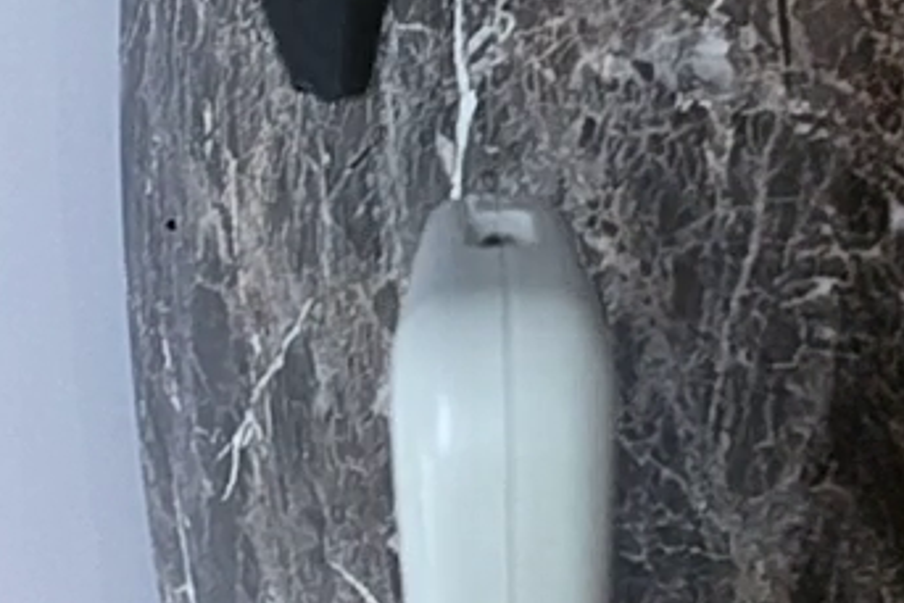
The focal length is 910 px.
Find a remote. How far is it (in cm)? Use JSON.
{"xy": [502, 554], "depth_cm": 6.4}
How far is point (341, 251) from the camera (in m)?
0.31
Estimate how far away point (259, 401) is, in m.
0.39
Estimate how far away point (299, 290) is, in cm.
33.8
